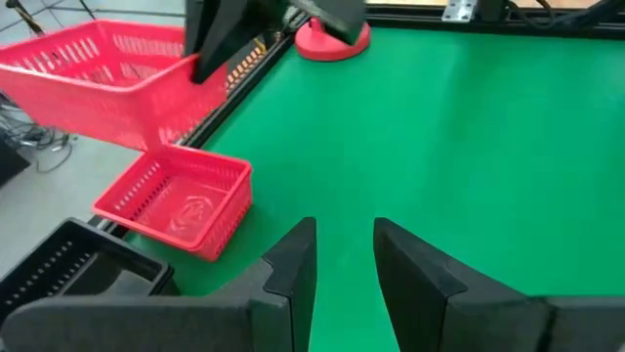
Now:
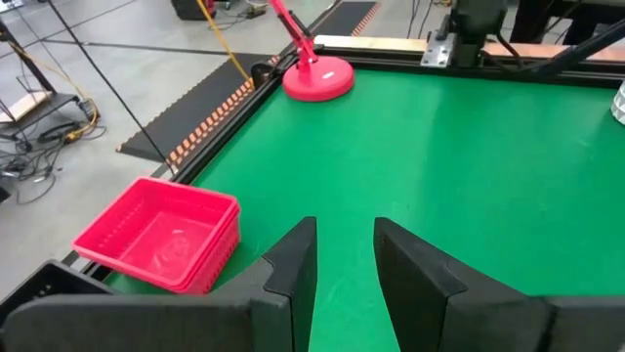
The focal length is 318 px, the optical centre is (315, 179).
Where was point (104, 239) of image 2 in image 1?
[121, 202]
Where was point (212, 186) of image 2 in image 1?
[226, 148]
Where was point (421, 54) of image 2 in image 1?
[442, 8]
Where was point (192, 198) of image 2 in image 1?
[207, 162]
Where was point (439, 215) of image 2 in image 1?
[458, 178]
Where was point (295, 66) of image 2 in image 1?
[308, 23]
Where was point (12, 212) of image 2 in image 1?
[34, 180]
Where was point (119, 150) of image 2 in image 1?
hidden
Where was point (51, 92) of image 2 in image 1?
hidden
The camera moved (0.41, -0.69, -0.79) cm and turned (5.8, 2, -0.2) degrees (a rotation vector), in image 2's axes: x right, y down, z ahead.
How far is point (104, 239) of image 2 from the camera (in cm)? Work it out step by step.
Match in image 1: (121, 202)
Lens distortion: small
Without the rotation = (121, 202) rotated by (-5.8, -2, 0.2) degrees = (103, 235)
Shift in y = 235 - 239 = -4 px, too small to triangulate
Estimated depth ≈ 37.0 cm
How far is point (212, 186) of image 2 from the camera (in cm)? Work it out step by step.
Match in image 1: (226, 148)
Lens distortion: small
Without the rotation = (226, 148) rotated by (-5.8, -2, 0.2) degrees = (214, 180)
Shift in y = 180 - 186 = -6 px, too small to triangulate
Estimated depth ≈ 48.1 cm
